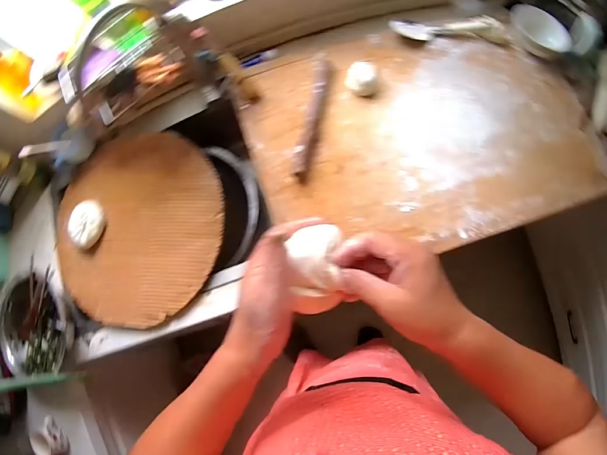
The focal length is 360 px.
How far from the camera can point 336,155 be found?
0.654 meters

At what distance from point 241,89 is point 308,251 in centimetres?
47.2

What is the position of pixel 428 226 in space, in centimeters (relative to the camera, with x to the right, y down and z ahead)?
(21.8, -0.6, 60.4)

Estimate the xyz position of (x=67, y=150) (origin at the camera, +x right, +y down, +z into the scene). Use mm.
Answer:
(-525, -196, 681)

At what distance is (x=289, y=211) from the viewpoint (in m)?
0.650

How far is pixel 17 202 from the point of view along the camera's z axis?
810mm

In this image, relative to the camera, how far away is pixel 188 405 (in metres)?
0.299

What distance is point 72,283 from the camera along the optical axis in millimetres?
704

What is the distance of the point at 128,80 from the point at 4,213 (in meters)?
0.552

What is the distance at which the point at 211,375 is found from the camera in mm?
311

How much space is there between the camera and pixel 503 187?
23.94 inches

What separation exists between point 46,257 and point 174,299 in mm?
408

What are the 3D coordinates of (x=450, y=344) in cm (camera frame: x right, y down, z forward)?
(13.2, 9.8, 28.8)

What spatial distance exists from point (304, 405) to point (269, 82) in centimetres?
59.4

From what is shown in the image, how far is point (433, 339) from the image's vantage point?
29.5 centimetres

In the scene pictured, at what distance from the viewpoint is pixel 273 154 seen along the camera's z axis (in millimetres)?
670
